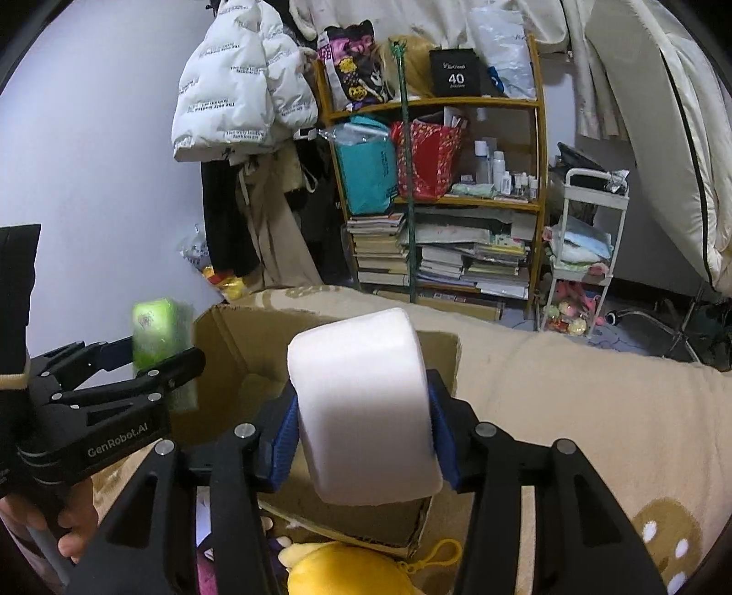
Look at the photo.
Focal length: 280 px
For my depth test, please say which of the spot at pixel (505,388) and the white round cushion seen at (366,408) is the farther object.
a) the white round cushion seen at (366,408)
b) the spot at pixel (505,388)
b) the spot at pixel (505,388)
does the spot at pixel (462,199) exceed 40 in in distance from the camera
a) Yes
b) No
b) No
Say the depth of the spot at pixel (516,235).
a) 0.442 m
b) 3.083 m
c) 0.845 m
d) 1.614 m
c) 0.845 m
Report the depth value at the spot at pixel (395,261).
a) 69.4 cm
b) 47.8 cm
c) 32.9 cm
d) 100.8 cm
d) 100.8 cm
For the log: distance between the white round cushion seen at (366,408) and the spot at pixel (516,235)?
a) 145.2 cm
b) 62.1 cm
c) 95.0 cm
c) 95.0 cm
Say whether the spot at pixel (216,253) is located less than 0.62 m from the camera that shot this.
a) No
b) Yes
a) No
